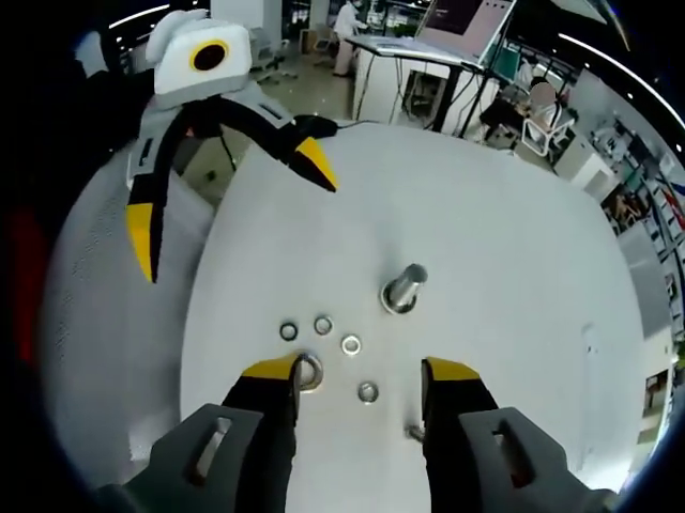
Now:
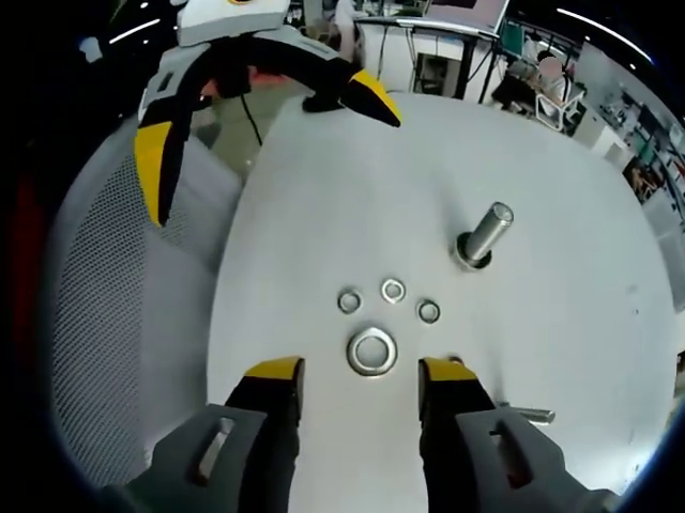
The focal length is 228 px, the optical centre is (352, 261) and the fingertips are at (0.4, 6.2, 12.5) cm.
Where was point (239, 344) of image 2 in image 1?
[206, 357]
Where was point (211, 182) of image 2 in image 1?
[188, 214]
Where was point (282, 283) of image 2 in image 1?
[239, 310]
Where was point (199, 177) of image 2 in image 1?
[178, 211]
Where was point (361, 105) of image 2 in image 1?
[304, 171]
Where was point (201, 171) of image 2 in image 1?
[180, 206]
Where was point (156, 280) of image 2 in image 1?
[142, 294]
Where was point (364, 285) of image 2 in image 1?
[301, 319]
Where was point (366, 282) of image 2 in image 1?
[302, 317]
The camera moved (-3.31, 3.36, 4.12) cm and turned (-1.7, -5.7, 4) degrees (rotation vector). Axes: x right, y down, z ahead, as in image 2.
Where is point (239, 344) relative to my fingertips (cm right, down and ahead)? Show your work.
Same point in image 1: (206, 357)
Lens distortion: too large to triangulate
Depth ≈ 15.7 cm
Right of the camera ≈ -9.0 cm
Down from the camera ≈ 6.7 cm
From the fingertips = (right, down, depth) - fingertips = (-9.0, 6.7, 15.7) - (0.4, 6.2, 12.5) = (-9.4, 0.5, 3.2) cm
Between the fingers? no
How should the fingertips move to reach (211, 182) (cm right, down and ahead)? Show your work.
Same point in image 1: (188, 214)
Lens distortion: too large to triangulate
Depth ≈ 20.5 cm
Right of the camera ≈ -15.5 cm
Down from the camera ≈ -8.7 cm
From the fingertips = (right, down, depth) - fingertips = (-15.5, -8.7, 20.5) - (0.4, 6.2, 12.5) = (-15.9, -14.9, 8.0) cm
Between the fingers? no
